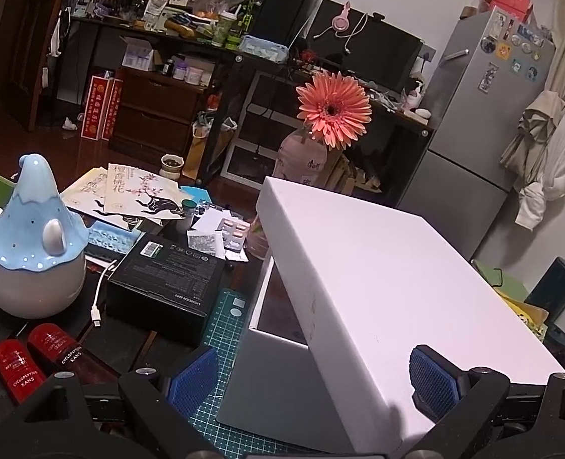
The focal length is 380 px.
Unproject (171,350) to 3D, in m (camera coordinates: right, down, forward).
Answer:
(-0.107, 0.113, 0.332)

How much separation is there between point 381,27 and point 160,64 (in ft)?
3.98

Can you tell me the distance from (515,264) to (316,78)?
61.49 inches

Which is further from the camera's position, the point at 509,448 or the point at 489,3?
the point at 489,3

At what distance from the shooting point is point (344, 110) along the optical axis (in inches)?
17.79

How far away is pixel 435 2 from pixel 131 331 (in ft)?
7.42

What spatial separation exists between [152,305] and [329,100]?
31.1 cm

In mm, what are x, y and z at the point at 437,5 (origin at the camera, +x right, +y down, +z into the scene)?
(860, -1337, 1766)

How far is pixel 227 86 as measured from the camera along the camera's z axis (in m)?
1.66

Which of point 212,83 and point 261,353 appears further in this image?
point 212,83

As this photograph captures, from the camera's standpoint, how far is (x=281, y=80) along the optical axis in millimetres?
1911

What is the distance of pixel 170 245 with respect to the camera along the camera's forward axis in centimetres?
40.7

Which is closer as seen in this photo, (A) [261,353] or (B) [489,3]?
(A) [261,353]

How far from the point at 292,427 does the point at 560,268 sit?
1261 mm

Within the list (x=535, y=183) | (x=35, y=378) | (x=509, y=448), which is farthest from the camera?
(x=535, y=183)

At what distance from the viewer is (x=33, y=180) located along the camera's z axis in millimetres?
261

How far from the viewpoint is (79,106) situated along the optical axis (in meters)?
2.21

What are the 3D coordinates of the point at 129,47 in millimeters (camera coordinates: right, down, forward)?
(-845, -1004, 1753)

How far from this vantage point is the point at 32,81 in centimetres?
170.8

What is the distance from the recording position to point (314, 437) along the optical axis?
270 millimetres

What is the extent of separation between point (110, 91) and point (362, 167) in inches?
59.98

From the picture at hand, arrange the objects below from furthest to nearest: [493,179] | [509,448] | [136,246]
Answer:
[493,179] → [136,246] → [509,448]

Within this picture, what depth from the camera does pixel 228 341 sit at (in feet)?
1.21
